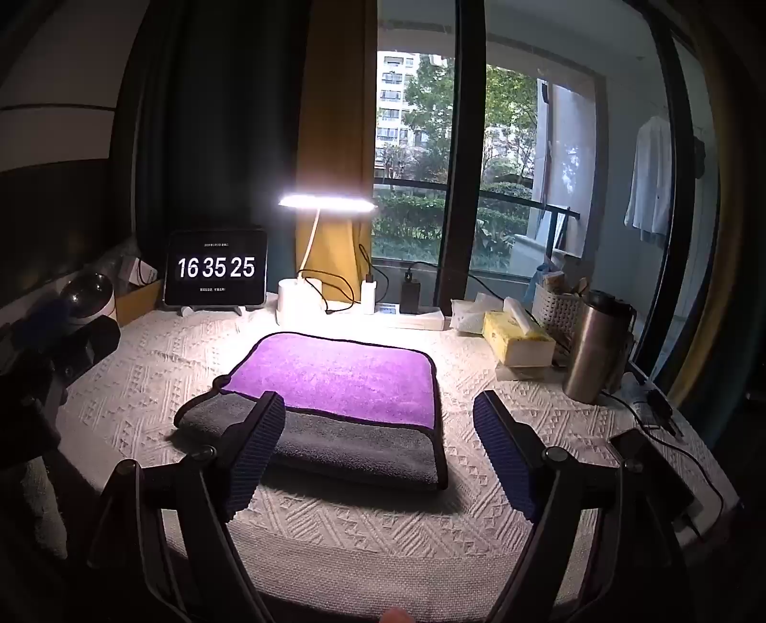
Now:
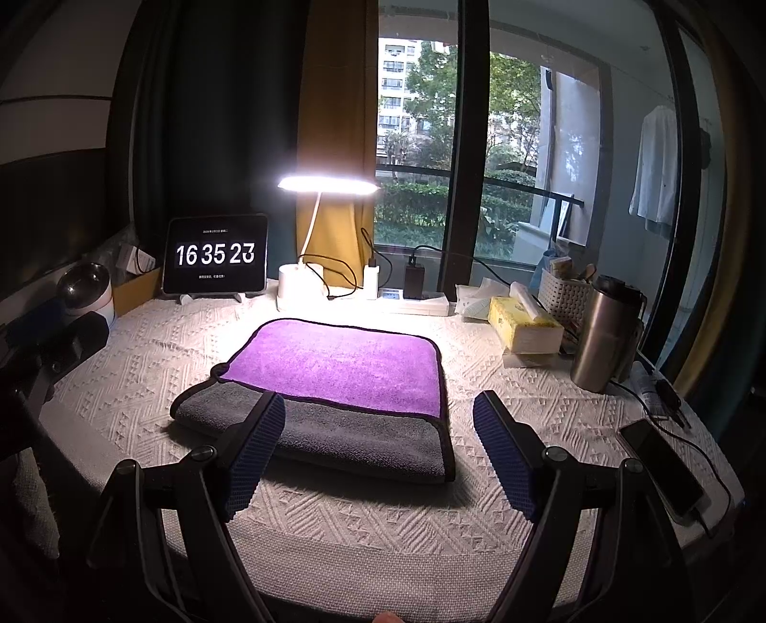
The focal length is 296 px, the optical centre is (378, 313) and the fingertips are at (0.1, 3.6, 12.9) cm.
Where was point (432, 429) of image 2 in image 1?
[425, 440]
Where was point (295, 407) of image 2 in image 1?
[294, 418]
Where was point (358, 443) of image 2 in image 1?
[355, 452]
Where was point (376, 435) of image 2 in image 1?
[372, 445]
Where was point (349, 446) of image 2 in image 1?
[346, 455]
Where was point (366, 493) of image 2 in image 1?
[363, 500]
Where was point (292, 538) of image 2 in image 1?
[292, 541]
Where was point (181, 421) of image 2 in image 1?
[184, 431]
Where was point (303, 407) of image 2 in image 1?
[302, 418]
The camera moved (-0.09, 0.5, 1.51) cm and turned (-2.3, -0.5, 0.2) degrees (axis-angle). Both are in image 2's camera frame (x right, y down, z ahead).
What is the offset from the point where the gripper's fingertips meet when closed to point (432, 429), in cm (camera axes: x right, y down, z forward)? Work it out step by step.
Same point in image 1: (425, 440)
Lens distortion: small
Corrected for the turn = (425, 440) rotated by (2.3, 0.5, -0.2) degrees = (427, 426)
Disparity in x = 427 − 432 = -5 px, too small to triangulate
Estimated depth ≈ 28.7 cm
Right of the camera ≈ 5.5 cm
Down from the camera ≈ 12.1 cm
Offset = (right, down, depth) − fingertips = (5.5, 12.1, 28.7) − (0.1, 3.6, 12.9) = (5.4, 8.5, 15.8) cm
Between the fingers? no
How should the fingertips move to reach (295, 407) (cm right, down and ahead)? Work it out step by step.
Same point in image 1: (294, 418)
Lens distortion: small
Corrected for the turn = (294, 418) rotated by (2.3, 0.5, -0.2) degrees = (298, 405)
Disparity in x = 298 − 295 = 3 px, too small to triangulate
Estimated depth ≈ 30.9 cm
Right of the camera ≈ -9.3 cm
Down from the camera ≈ 10.4 cm
Offset = (right, down, depth) − fingertips = (-9.3, 10.4, 30.9) − (0.1, 3.6, 12.9) = (-9.4, 6.8, 18.0) cm
Between the fingers? no
